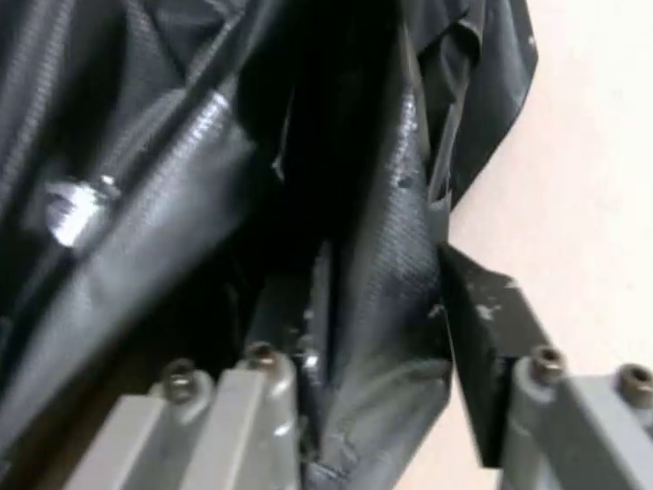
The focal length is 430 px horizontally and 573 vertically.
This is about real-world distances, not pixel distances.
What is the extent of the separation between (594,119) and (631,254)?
71 mm

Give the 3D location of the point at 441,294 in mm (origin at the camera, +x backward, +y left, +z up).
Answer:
(-113, -31, -10)

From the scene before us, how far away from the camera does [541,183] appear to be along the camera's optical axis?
26.5 centimetres

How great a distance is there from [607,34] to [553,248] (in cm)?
10.2

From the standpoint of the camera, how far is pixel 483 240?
0.284 meters

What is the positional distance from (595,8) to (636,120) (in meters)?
0.056

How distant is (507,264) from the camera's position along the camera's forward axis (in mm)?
283

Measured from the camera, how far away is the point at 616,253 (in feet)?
0.858

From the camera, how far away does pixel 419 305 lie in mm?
110

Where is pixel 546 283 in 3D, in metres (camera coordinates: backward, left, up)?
(-0.279, -0.149, -0.020)

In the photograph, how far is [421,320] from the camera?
111mm

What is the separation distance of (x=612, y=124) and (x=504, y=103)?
0.249 ft

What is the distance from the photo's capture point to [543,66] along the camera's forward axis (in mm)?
248

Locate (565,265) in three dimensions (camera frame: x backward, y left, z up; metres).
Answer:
(-0.273, -0.159, -0.010)

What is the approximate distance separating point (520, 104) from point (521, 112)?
0.025 metres

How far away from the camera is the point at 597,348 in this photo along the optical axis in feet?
0.914

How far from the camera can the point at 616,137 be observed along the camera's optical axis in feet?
0.807
